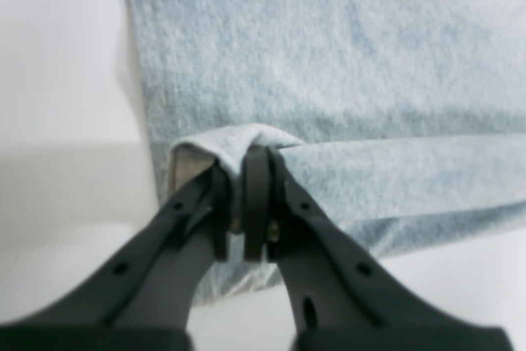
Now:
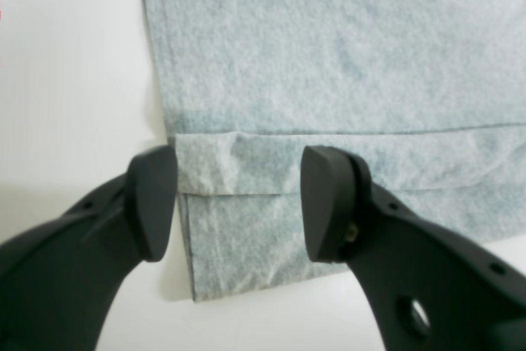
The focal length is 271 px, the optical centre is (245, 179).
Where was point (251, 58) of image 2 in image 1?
[251, 16]
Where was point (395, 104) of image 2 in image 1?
[404, 87]
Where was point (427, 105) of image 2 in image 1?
[435, 90]
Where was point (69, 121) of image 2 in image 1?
[11, 73]
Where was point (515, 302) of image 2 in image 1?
on the gripper
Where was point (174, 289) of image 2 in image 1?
hidden
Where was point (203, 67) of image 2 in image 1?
[193, 20]
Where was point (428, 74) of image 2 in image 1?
[438, 57]
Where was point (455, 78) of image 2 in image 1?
[463, 64]
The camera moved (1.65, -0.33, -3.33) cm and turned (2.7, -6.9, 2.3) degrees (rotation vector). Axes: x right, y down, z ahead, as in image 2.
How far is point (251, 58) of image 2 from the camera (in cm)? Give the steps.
In image 1: (251, 16)
Lens distortion: small
Without the rotation = (251, 16) rotated by (-2.7, 6.9, -2.3) degrees = (277, 31)
Shift in y = 31 − 58 = -27 px
Pixels from centre = 31 − 179 = -148 px
Depth = (focal length × move down − pixels from centre × move ahead) / shift = (271 × (-0.33) − (-148) × (-3.33)) / (-27) = (-89.43 − 492.84) / (-27) = -582.27 / (-27) = 21.6 cm
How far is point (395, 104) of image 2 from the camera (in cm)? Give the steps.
In image 1: (404, 87)
Lens distortion: small
Without the rotation = (404, 87) rotated by (-2.7, 6.9, -2.3) degrees = (444, 87)
Shift in x = 444 − 395 = 49 px
Pixels from centre = 444 − 245 = 199 px
Depth = (focal length × move right − pixels from centre × move ahead) / shift = (271 × 1.65 − 199 × (-3.33)) / 49 = (447.15 − (-662.67)) / 49 = 1109.82 / 49 = 22.6 cm
